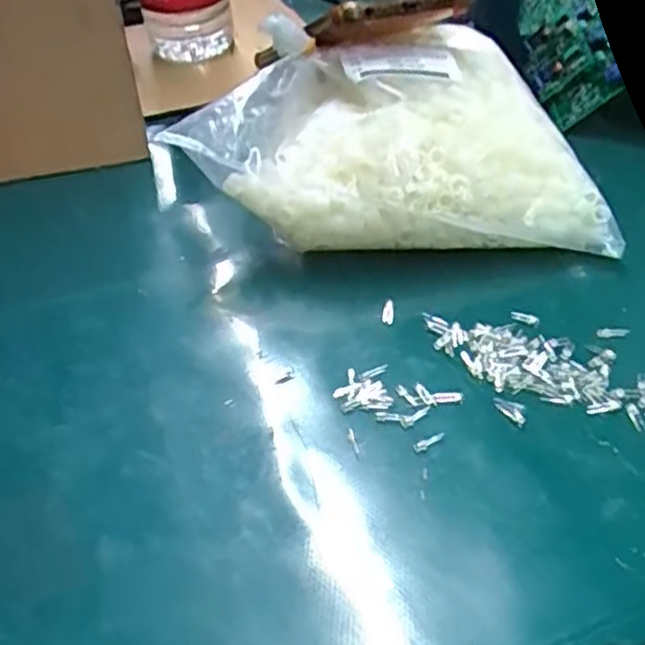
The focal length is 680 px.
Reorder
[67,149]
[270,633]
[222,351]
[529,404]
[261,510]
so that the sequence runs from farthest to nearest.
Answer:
[67,149]
[222,351]
[529,404]
[261,510]
[270,633]

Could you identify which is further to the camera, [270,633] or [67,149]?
[67,149]

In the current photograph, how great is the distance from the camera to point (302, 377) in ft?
0.981

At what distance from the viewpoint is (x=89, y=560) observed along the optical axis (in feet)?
0.802

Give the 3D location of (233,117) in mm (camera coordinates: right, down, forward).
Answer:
(-45, -104, 346)

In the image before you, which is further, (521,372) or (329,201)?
(329,201)

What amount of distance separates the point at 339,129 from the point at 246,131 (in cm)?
5.0

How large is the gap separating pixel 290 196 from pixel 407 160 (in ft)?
0.192

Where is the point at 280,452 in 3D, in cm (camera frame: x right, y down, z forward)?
(-1.7, 5.2, 27.2)

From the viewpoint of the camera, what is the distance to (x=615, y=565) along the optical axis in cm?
23.6

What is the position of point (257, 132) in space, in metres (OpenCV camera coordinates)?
(-0.033, -0.097, 0.350)

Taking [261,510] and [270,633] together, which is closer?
[270,633]

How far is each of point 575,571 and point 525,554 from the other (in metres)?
0.017

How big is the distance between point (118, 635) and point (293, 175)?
0.715ft

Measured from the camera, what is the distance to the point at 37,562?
0.245m

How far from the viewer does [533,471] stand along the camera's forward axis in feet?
0.866

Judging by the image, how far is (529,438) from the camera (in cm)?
27.6

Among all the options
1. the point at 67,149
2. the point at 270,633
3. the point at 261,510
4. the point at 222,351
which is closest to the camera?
the point at 270,633

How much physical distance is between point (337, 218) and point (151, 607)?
19.0cm

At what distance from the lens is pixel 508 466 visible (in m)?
0.265

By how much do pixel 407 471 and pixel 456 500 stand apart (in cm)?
2.2

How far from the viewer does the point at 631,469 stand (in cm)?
26.3

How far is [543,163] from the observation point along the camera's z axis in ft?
1.109
